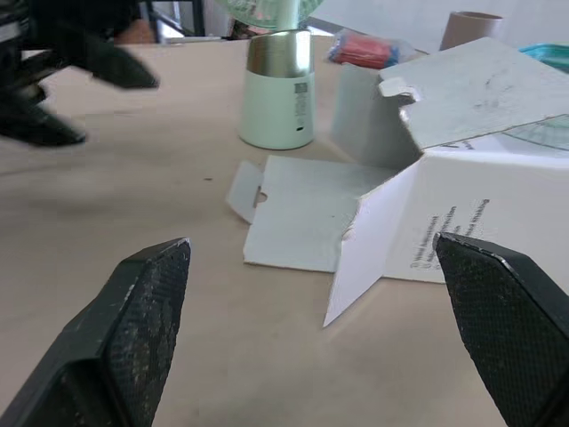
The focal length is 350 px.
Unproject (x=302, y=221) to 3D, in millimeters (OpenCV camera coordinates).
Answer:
(13, 4, 237)

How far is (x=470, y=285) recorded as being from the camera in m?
0.084

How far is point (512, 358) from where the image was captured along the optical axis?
0.224 ft

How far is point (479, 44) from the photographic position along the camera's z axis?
22.6 centimetres

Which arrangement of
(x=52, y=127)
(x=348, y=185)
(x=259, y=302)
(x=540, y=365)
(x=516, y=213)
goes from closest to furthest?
(x=540, y=365), (x=516, y=213), (x=259, y=302), (x=52, y=127), (x=348, y=185)

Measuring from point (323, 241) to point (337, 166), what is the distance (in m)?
0.099

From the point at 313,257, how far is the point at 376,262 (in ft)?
0.143

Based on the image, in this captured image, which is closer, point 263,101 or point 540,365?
point 540,365

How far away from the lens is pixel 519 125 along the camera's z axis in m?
0.144

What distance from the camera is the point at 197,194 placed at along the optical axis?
0.259m

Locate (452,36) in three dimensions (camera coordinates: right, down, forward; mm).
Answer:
(230, -244, 458)

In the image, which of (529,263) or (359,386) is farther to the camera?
(359,386)

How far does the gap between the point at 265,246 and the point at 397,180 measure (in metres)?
0.100

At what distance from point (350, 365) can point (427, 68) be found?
0.611 feet

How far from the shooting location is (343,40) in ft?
1.942

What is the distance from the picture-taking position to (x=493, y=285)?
2.93 inches

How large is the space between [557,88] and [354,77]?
0.154 meters

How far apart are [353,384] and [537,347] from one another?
103 millimetres

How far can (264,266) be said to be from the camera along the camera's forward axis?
0.669 feet

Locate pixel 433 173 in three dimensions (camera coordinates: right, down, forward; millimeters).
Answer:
(64, -18, 147)

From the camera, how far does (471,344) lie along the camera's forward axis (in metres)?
0.083

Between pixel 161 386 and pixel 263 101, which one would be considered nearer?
pixel 161 386

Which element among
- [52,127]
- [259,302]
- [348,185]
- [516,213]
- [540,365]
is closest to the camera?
[540,365]
